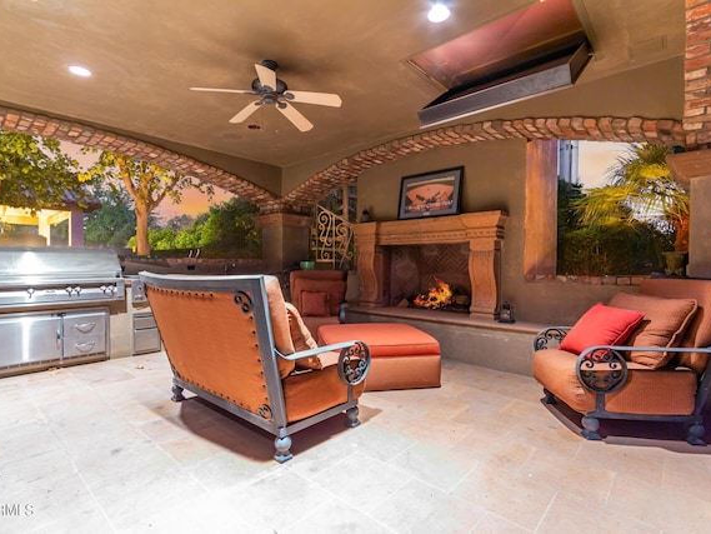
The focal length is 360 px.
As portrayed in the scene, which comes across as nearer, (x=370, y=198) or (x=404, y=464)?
(x=404, y=464)

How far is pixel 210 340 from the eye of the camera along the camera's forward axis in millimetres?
2146

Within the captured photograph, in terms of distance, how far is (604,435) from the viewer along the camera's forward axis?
92.9 inches

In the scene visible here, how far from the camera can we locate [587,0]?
240 cm

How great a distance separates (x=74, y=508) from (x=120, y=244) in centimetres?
510

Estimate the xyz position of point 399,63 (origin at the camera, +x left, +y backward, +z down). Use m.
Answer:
(-0.37, -3.09, -1.73)

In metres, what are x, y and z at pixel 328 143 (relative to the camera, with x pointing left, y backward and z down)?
(0.40, -5.17, -1.77)

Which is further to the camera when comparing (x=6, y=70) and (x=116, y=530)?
(x=6, y=70)

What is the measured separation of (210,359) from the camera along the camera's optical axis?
225cm

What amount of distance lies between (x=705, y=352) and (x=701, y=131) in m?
1.68

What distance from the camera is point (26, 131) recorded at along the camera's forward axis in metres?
4.12

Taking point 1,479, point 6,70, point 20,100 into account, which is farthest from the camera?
point 20,100

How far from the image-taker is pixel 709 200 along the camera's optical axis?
2.78m

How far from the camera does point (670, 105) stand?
3124 mm

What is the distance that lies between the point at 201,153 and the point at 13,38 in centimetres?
267

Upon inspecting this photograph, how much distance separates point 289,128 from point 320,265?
270cm

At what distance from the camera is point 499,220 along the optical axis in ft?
13.7

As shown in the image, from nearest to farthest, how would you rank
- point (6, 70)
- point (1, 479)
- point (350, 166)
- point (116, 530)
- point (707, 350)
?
point (116, 530) < point (1, 479) < point (707, 350) < point (6, 70) < point (350, 166)

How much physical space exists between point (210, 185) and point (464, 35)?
513 centimetres

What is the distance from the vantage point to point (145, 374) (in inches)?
141

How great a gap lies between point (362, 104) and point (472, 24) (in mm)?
1507

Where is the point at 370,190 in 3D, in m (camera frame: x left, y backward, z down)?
(-0.23, -5.58, -1.17)

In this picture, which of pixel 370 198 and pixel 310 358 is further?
pixel 370 198
